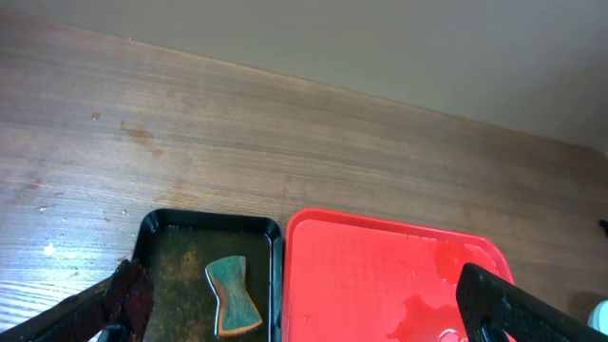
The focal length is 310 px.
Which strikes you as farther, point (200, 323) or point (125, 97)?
point (125, 97)

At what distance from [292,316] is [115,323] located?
0.369 metres

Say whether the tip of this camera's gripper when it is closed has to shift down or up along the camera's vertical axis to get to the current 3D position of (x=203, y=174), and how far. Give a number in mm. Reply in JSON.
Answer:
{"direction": "up", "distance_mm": 29}

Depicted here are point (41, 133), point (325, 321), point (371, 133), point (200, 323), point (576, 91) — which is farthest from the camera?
point (576, 91)

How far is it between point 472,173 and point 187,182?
0.596 metres

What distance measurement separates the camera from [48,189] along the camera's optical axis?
16.75 inches

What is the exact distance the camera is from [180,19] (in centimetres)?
60.5

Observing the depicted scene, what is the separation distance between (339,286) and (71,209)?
0.392 meters

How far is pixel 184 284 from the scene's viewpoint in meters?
0.401

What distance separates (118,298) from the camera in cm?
7.9

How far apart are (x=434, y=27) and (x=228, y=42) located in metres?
0.421

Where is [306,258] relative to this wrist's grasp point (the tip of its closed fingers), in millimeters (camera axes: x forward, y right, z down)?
(371, 4, 98)

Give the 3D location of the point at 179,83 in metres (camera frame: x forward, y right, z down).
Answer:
(0.604, -0.246, -0.174)

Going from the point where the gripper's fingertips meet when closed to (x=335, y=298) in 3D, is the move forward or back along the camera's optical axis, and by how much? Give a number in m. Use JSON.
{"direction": "forward", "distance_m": 0.349}

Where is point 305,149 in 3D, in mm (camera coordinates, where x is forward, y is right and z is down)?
(593, 2, -42)

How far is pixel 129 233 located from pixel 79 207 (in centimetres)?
8.0

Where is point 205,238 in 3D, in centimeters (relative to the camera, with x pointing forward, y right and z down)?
(44.2, -14.2, 9.7)

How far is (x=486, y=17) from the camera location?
594mm

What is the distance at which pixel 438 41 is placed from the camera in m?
0.636

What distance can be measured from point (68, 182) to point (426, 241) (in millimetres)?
573

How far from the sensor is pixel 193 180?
0.493m

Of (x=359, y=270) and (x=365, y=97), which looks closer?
(x=359, y=270)

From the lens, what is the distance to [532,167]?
0.761 m

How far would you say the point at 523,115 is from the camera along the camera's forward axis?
79.9cm

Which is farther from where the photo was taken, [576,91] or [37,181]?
[576,91]

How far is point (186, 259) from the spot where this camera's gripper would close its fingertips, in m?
0.371

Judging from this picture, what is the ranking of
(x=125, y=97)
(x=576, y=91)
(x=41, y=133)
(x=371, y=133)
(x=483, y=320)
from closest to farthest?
(x=483, y=320), (x=41, y=133), (x=125, y=97), (x=371, y=133), (x=576, y=91)
